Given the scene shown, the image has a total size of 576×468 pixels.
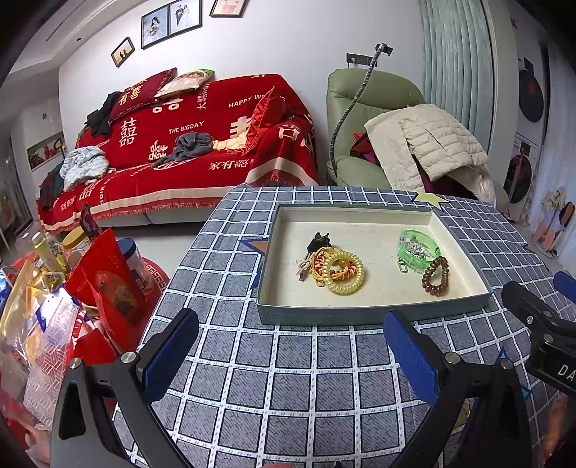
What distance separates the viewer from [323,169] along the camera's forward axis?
163.2cm

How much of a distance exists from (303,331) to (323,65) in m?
1.87

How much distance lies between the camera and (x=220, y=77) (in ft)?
4.56

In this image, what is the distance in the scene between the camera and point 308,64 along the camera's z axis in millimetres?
1307

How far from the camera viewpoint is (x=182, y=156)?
1.15 meters

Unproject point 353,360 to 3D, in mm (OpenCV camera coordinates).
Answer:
(61, 111, 191)

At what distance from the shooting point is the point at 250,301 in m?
0.26

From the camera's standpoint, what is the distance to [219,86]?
1.27m

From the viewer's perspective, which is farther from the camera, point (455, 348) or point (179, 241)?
point (179, 241)

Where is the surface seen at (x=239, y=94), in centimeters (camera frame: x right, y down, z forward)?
(-36.7, -109.9, 130.1)

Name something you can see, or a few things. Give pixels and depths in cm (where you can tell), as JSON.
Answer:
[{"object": "yellow coil band", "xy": [344, 275]}, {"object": "brown coil band", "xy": [436, 275]}, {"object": "green bangle", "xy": [419, 247]}, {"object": "tray", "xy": [360, 313], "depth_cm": 20.6}, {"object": "black clip", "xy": [319, 241], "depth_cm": 31.2}, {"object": "checked tablecloth", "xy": [288, 389], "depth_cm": 17.1}]

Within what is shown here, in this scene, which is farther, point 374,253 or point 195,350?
point 374,253

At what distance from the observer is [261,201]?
18.24 inches

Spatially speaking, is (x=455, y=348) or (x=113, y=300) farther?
(x=113, y=300)

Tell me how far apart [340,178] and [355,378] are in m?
0.76

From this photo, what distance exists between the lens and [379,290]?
0.843 feet

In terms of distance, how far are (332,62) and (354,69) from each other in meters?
0.43

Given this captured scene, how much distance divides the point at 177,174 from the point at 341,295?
1132 millimetres
